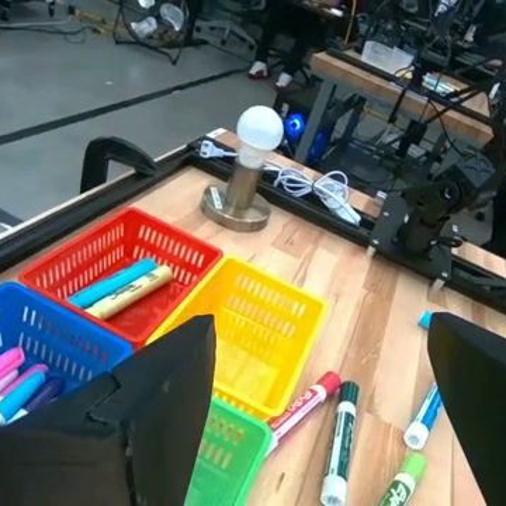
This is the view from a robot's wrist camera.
Relative to the hand, does the red basket near (131, 238) fall on the left or right?
Answer: left
What's the sideways correction so the jaws line up with the green basket near (234, 447)? I need it in centimetres.
Answer: 4.7cm left
How far left/right must the TCP travel to sit in line with the yellow basket near (269, 315)? I need it in centimetres.
Answer: 2.8cm left
Shift needed to aim at the pink marker near (328, 384), excluding any forward motion? I need it in centimetres.
Answer: 2.8cm right, 19.8cm down
Forward gap along the gripper's axis between gripper tips and the green basket near (234, 447)? I need it in centimetres.
Answer: 15.9cm
What's the depth to the blue marker near (124, 276)? I need it in centimetres.
Answer: 44.5cm
Tell me if the blue marker near (124, 276) is further right than the fingers.
Answer: no
How far does the hand have to reach forward to get level with the red basket near (131, 238)? I need it in centimetres.
Answer: 35.6cm
